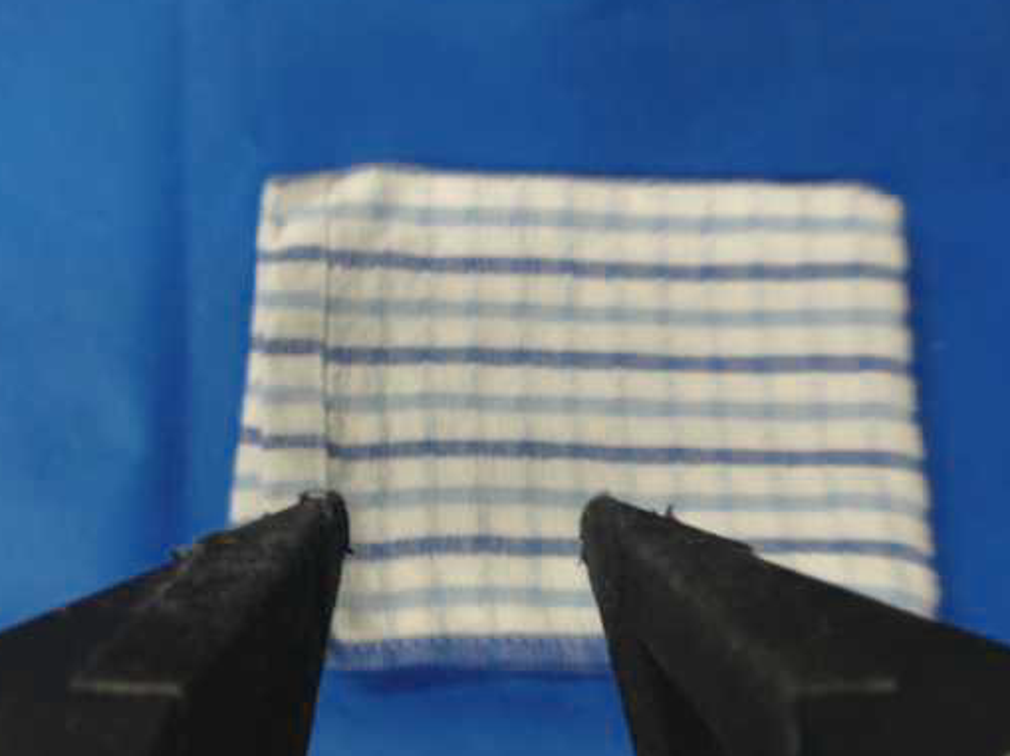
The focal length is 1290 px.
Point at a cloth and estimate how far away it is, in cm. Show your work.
Position in the image: (489, 350)
Opposite edges: (245, 415), (914, 421)
Apparent size = √((914 − 245)² + (421 − 415)²) = 669 px
Actual size ≈ 18.2 cm
Distance from the camera = focal length × actual size ÷ apparent size = 1290 × 18.2 ÷ 669 = 35.1 cm
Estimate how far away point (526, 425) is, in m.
0.350
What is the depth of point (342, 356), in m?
0.353
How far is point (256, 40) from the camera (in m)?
0.388
